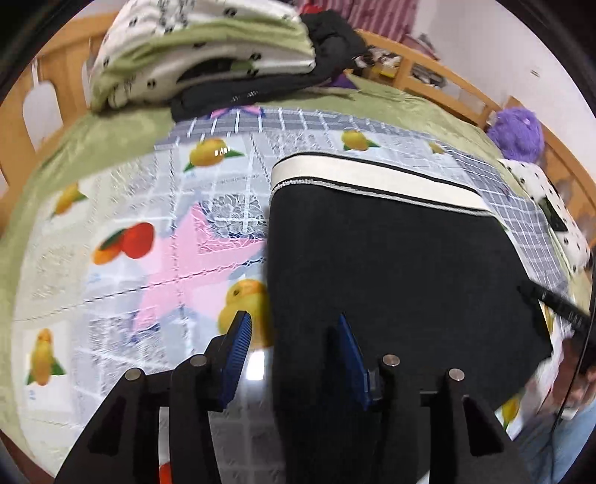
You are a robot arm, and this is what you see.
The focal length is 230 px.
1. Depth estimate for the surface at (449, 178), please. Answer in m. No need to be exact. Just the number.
0.38
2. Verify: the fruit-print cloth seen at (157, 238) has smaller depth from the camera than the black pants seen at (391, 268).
nope
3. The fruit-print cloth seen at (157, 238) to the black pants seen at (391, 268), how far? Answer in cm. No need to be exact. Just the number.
22
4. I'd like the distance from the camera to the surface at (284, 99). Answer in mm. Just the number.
470
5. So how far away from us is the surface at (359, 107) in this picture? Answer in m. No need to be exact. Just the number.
0.53
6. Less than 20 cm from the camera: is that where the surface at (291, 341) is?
yep
